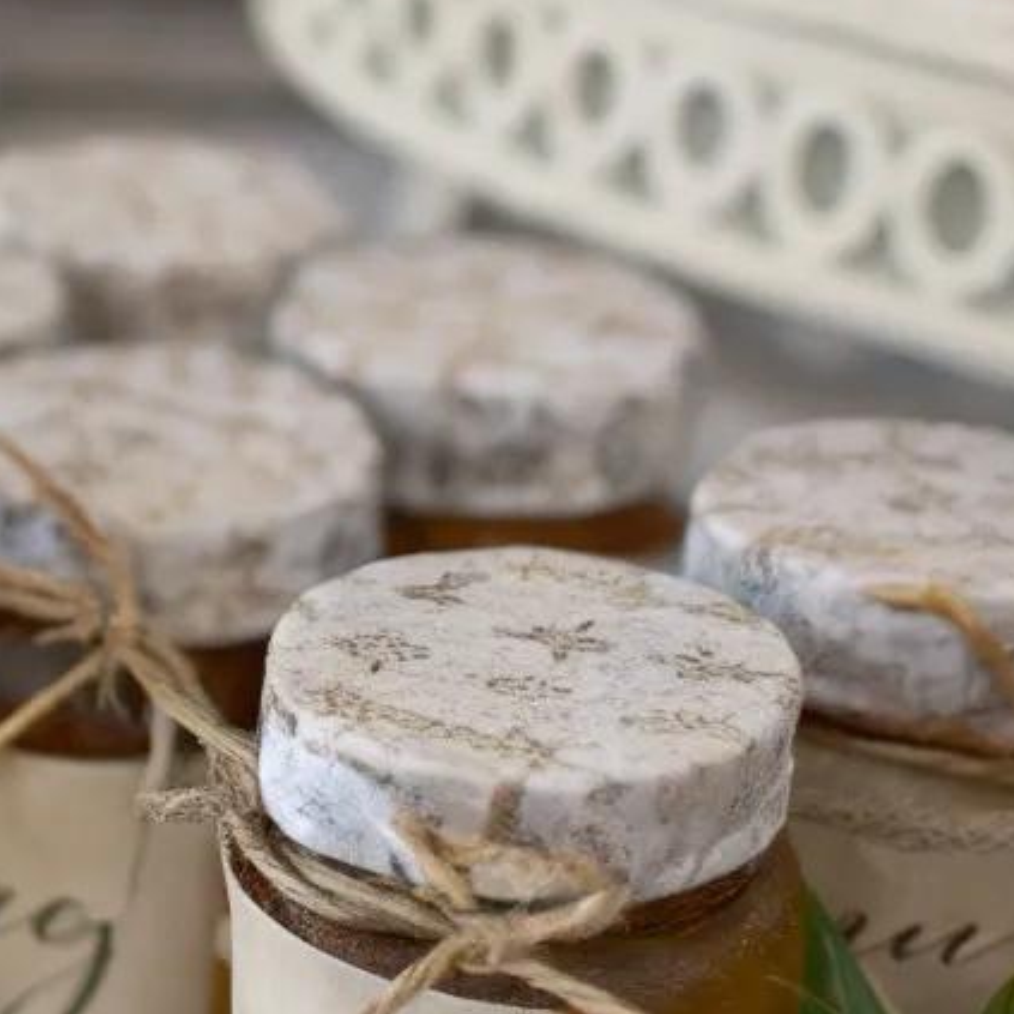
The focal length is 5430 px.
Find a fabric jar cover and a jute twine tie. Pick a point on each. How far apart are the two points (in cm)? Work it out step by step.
Fabric jar cover: at (528, 722), depth ≈ 51.0 cm
Jute twine tie: at (279, 854), depth ≈ 51.5 cm
Gap across the image ≈ 2.7 cm
Depth gap = 51.5 - 51.0 = 0.5 cm
Distance = √(gap across the image² + depth gap²) = √(2.7² + 0.5²) = 2.7 cm
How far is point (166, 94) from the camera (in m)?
0.96
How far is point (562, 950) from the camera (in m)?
0.51
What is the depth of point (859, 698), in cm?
55.4
